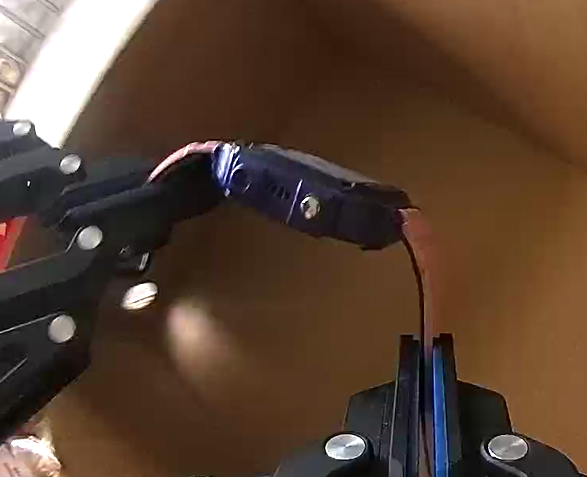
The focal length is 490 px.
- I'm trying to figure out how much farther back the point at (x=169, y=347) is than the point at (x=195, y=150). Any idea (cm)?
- 11.4 cm.
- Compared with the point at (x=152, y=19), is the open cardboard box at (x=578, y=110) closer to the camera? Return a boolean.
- True
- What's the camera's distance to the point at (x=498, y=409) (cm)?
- 8.2 cm.
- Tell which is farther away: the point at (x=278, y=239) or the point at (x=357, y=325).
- The point at (x=278, y=239).
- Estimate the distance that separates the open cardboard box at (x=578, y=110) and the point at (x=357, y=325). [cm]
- 12.0 cm.
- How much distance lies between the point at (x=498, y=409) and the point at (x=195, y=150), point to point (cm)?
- 10.2 cm.
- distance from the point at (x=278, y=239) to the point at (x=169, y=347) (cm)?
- 8.5 cm.
